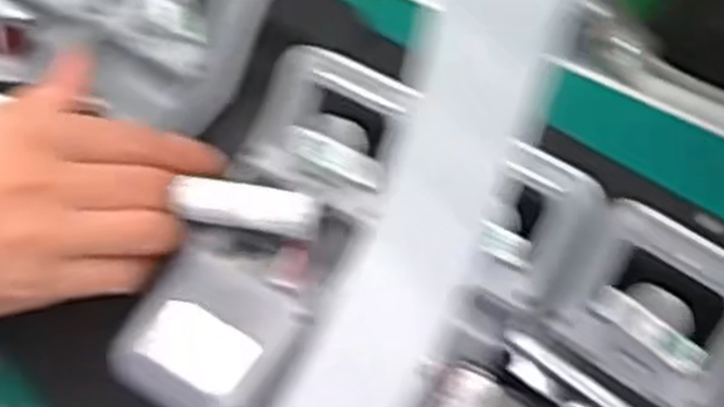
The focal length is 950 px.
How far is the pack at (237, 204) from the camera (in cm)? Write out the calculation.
Opposite edges: (169, 194), (321, 219)
Real span ≈ 6.7 cm
Span in pixels = √((321 - 169)² + (219 - 194)²) = 154 px
Distance = focal length × real span / span in pixels = 950 × 6.7 / 154 = 41.3 cm
